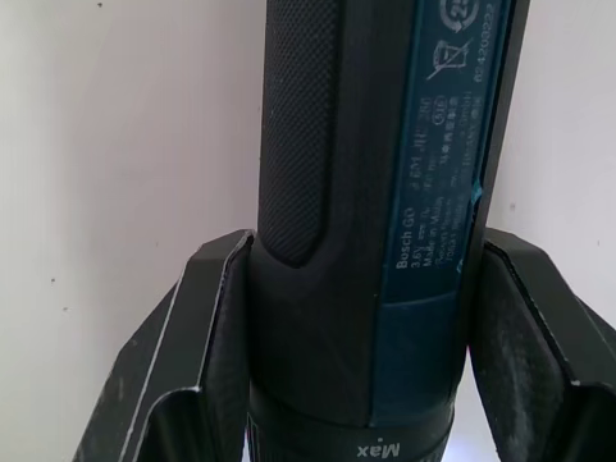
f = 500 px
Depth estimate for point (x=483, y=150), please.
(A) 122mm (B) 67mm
(B) 67mm
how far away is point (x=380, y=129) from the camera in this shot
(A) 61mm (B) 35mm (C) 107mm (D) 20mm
(A) 61mm
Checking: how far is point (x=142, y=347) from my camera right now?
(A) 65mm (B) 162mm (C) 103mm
(A) 65mm
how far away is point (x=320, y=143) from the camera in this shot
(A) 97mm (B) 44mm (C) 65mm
(C) 65mm
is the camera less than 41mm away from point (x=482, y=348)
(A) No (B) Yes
(A) No
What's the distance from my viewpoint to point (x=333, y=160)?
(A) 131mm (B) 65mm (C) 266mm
(B) 65mm
